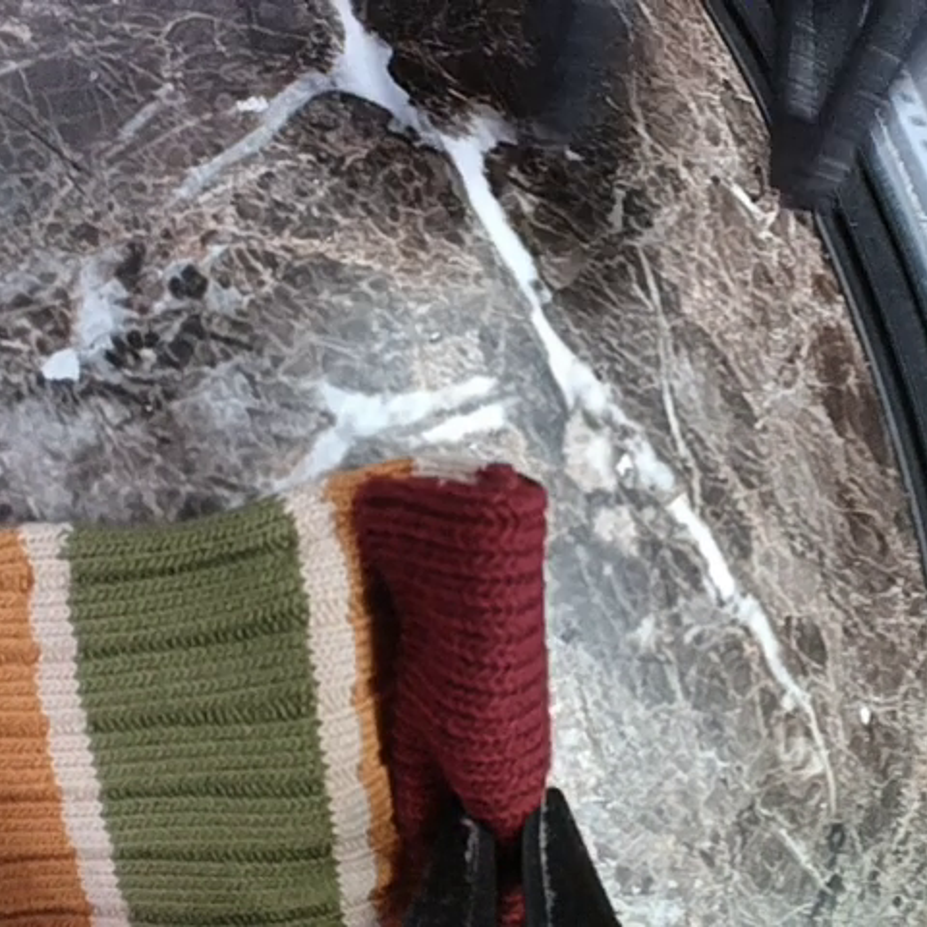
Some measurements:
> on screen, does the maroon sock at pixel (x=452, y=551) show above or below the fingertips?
above
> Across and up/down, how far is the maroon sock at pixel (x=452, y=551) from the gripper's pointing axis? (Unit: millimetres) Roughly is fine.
7 millimeters to the left, 45 millimeters up
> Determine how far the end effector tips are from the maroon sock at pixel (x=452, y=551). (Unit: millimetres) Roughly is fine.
about 46 millimeters
